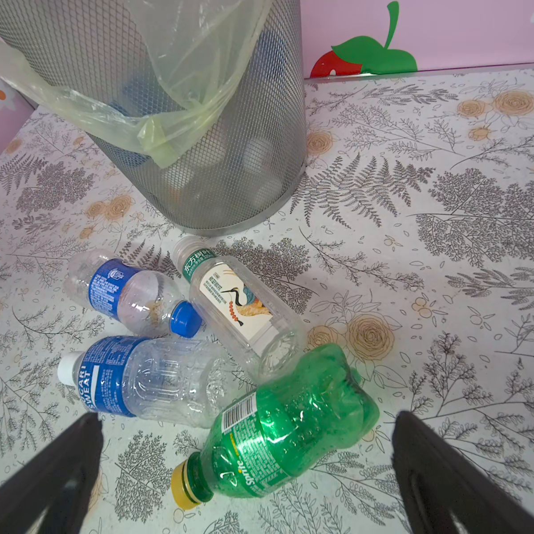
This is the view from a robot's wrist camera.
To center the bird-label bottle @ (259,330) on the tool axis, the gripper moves 0.01m right and 0.06m down.
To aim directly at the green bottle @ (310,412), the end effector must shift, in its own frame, down.
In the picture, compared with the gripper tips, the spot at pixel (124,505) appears lower.
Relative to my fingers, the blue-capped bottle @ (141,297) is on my left.
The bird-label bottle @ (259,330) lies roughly 0.13m from the fingertips.
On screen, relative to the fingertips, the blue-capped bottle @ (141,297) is higher.
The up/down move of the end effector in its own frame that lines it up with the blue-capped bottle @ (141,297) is 0.07m down.
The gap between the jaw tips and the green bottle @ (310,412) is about 0.11m.
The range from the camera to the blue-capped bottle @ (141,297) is 0.29m.
